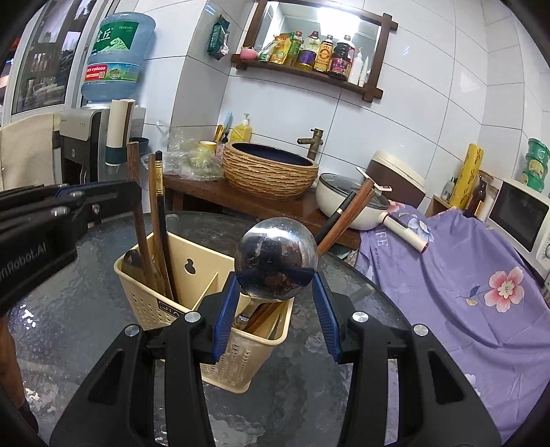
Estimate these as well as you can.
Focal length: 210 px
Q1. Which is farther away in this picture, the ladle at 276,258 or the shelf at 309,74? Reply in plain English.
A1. The shelf, by depth.

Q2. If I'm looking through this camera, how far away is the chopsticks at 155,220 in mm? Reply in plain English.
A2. About 176 millimetres from the camera.

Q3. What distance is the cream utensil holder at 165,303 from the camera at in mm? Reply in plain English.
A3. Looks like 127 millimetres.

